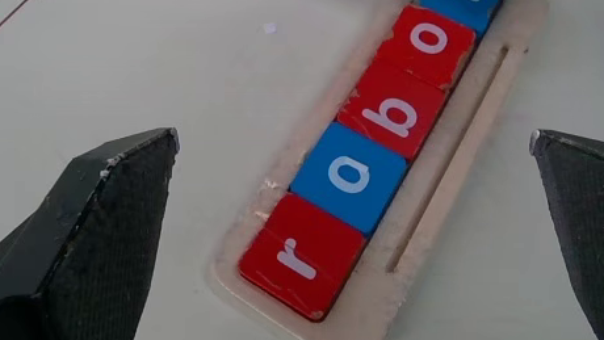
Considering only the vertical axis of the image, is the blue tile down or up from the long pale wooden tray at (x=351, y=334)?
up
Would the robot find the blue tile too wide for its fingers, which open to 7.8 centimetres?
no
